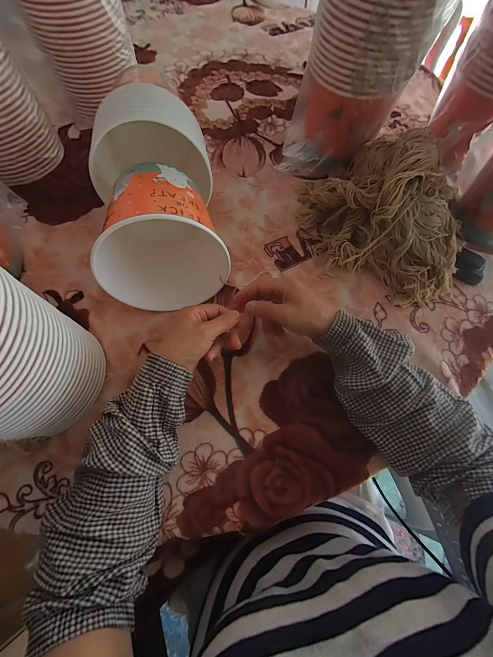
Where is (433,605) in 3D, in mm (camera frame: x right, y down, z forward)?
(151, 224, 214)

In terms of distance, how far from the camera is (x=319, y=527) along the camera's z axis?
0.34 metres

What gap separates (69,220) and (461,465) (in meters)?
0.68

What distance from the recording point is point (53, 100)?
0.55 meters

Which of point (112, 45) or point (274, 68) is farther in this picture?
point (274, 68)

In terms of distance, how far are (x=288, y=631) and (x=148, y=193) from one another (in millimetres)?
438

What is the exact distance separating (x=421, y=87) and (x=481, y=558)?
2.994 feet

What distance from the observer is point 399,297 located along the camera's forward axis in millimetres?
417

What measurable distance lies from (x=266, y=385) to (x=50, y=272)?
379mm

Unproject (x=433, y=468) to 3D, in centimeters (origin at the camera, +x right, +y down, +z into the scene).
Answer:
(20.3, 15.2, 28.7)

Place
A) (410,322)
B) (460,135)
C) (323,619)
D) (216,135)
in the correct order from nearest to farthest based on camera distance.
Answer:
1. (323,619)
2. (410,322)
3. (460,135)
4. (216,135)

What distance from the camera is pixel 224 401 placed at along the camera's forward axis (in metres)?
0.36

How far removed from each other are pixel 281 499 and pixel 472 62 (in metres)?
0.69

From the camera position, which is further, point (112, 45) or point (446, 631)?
point (112, 45)

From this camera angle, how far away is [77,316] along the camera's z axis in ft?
1.32

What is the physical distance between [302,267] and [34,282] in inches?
16.80

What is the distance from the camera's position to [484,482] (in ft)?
0.87

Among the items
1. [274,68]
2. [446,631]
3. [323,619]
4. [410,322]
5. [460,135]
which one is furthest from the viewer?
[274,68]

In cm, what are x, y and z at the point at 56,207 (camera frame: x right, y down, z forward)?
(-35.4, -22.5, 49.4)

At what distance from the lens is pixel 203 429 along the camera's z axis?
0.34 metres

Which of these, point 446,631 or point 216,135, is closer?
point 446,631

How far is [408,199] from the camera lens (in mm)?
385

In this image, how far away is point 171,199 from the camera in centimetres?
30.0
